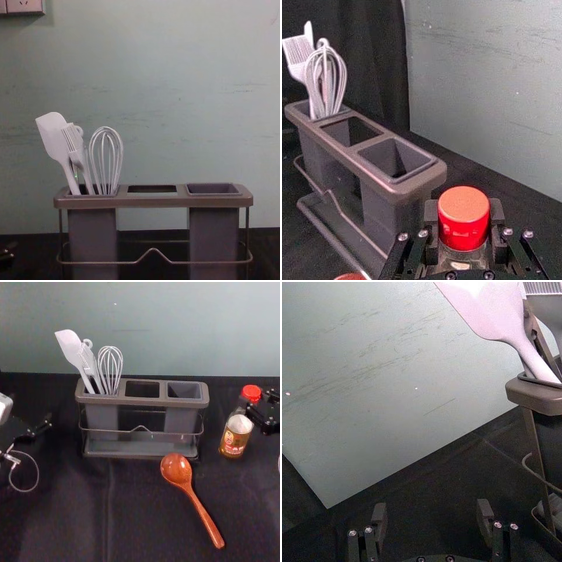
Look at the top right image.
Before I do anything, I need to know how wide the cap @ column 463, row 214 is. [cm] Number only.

2.5

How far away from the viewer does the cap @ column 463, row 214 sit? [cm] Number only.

13.7

